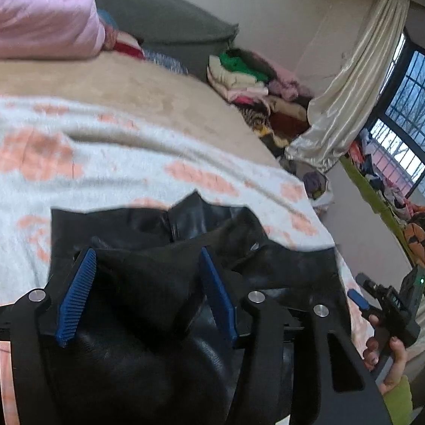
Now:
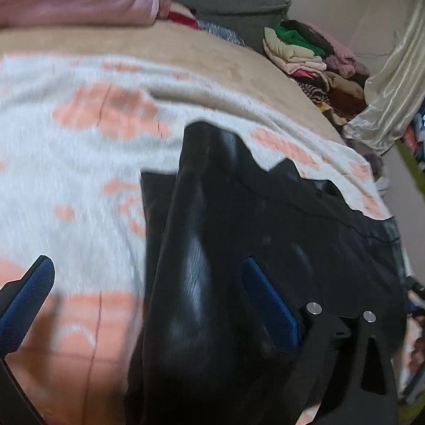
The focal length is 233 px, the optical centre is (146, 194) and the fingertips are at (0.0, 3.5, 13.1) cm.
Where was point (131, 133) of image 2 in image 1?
[47, 175]
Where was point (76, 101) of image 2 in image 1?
[5, 145]
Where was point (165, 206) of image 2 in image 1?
[70, 237]
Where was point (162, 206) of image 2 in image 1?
[67, 237]
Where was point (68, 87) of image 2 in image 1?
out of view
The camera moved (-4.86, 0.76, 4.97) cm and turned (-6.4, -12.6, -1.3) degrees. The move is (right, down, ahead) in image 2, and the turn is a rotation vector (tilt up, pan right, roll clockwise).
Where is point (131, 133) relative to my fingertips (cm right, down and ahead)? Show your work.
Match in image 1: (47, 175)
Lens distortion: too large to triangulate
Depth ~ 25.8 cm
Right of the camera ~ -1.7 cm
Down from the camera ~ -7.0 cm
Offset = (right, down, depth) - fingertips = (-1.7, -7.0, 25.8) - (0.0, 3.5, 13.1) = (-1.7, -10.5, 12.7) cm
Between the fingers? no
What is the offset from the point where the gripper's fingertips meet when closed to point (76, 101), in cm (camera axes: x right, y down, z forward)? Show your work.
Match in image 1: (5, 145)
Lens distortion: large, but it has little effect on this depth
Without the rotation = (5, 145) rotated by (6.4, 12.6, 1.3) degrees = (66, 121)
Parallax in y = 121 - 101 = 20 px
Pixels from centre = 121 - 194 = -73 px
Depth = (focal length * move down - pixels from centre * move ahead) / parallax = (233 * 0.76 - (-73) * 4.97) / 20 = (177.08 - (-362.81)) / 20 = 539.89 / 20 = 27.0 cm
Right of the camera ~ -8.9 cm
Down from the camera ~ -12.0 cm
Offset = (right, down, depth) - fingertips = (-8.9, -12.0, 27.0) - (0.0, 3.5, 13.1) = (-8.9, -15.5, 13.9) cm
Between the fingers? no
